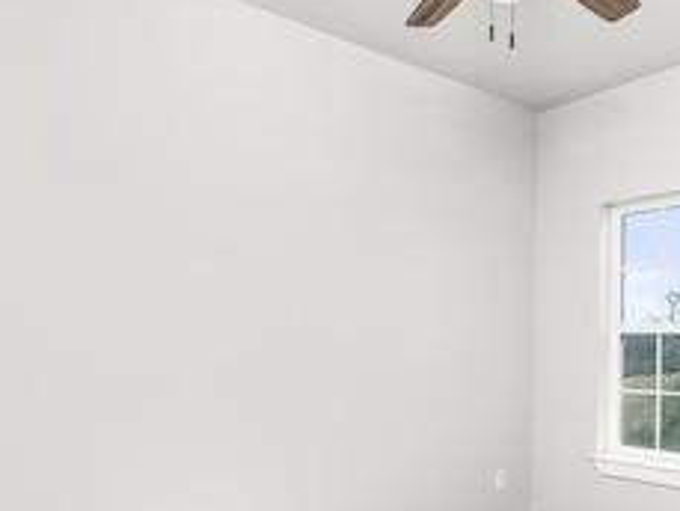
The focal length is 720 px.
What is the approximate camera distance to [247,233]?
3309 mm

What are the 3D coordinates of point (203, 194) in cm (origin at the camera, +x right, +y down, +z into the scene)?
(-53, -23, 321)

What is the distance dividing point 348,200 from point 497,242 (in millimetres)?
1045

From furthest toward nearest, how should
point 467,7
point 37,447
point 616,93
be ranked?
point 616,93
point 467,7
point 37,447

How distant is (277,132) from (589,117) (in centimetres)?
185

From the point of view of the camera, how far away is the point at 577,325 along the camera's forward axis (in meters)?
4.03

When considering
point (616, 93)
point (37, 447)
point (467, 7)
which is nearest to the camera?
point (37, 447)

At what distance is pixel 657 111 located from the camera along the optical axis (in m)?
3.69

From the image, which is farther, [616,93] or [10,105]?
[616,93]

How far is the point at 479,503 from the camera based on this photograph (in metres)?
3.91

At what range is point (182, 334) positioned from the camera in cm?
309

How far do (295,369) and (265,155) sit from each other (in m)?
0.98

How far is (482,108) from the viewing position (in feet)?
13.8

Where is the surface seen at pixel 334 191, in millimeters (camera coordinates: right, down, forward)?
(13, -287, 3599)

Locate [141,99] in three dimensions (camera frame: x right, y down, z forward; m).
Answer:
(-0.74, -0.58, 3.09)

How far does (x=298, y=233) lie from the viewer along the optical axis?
3457 mm

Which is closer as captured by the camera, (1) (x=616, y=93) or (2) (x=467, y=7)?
(2) (x=467, y=7)

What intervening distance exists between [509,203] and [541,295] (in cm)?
59

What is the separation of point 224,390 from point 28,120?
1249 millimetres

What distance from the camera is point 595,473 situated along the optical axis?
12.4ft

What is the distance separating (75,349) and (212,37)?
1.41 m

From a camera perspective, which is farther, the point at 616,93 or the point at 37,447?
the point at 616,93

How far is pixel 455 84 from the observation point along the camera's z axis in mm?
4115
